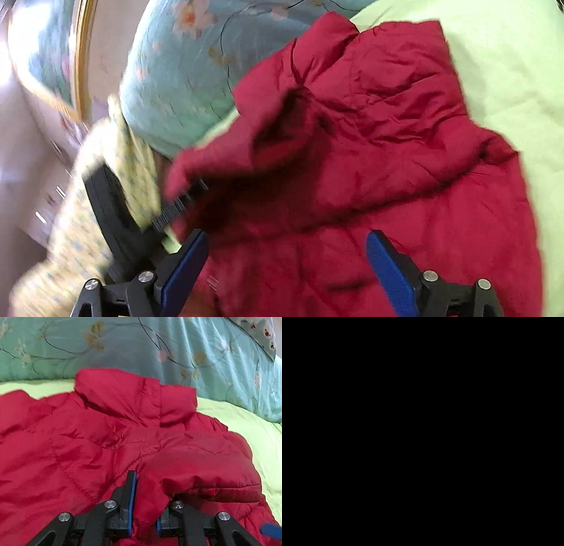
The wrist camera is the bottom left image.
From where this photo was taken, how far away is the spot at column 111, row 368 (meters)? Roughly is fine. Use a full sentence.
The spot at column 111, row 368 appears at a camera distance of 0.33 metres.

Measure how far the spot at column 120, row 386 and the rolled turquoise floral quilt at column 77, row 330 are from each other. Give it in meters. Roughly is fine. Use a full sentence.
The direct distance between the spot at column 120, row 386 and the rolled turquoise floral quilt at column 77, row 330 works out to 0.16 metres.

What's the distance to the rolled turquoise floral quilt at column 77, row 330 from the camera position (meters)? Roughly is fine. Use a full sentence.
The image puts the rolled turquoise floral quilt at column 77, row 330 at a depth of 0.25 metres.

How far is the spot at column 170, row 481 from me, looking through this camera (meters)? Roughly is fine. Use a full sentence.
The depth at the spot at column 170, row 481 is 0.08 metres.

So which is further, the spot at column 259, row 436 or the spot at column 213, row 331? Use a full sentence.
As for the spot at column 259, row 436 and the spot at column 213, row 331, the farther away is the spot at column 259, row 436.

how far away is the spot at column 102, row 410 from the camera in this shot
Give it in meters. Roughly is fine. Use a full sentence.
The spot at column 102, row 410 has a depth from the camera of 0.24 metres.

Depth order question: does the spot at column 189, row 349 come after the spot at column 120, row 386 going away from the camera? True or false?
true

In the actual world, the spot at column 213, row 331 is how far from the spot at column 111, row 368 (meters)? Roughly is fine. Use a full sentence.
The distance separating the spot at column 213, row 331 and the spot at column 111, row 368 is roughly 0.29 metres.

